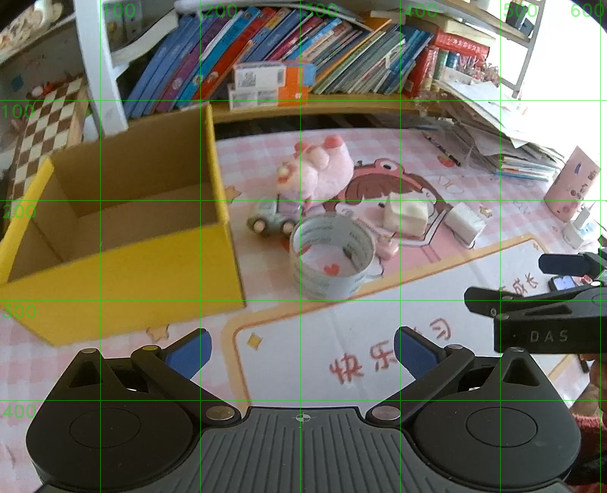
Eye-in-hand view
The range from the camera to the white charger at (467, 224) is 13 inches.
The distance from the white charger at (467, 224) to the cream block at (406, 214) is 4 inches.
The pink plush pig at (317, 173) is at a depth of 13 inches.
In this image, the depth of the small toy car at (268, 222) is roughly 11 inches.
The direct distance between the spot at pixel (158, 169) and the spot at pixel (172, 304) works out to 8 inches.
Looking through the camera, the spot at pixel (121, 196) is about 13 inches away.
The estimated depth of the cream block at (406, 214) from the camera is 13 inches.
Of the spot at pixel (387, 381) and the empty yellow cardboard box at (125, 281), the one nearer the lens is the empty yellow cardboard box at (125, 281).
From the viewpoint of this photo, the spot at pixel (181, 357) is 4 inches away.
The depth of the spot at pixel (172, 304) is 9 inches.
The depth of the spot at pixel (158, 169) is 13 inches.
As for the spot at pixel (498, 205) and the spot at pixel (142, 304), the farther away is the spot at pixel (498, 205).
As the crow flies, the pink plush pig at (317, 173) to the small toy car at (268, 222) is 3 inches.
